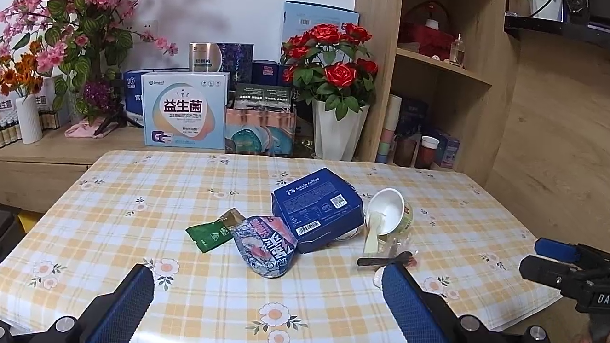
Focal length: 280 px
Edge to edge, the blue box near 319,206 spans 13 centimeters.
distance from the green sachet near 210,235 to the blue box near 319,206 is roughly 19 centimeters
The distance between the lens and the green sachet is 45 centimeters.
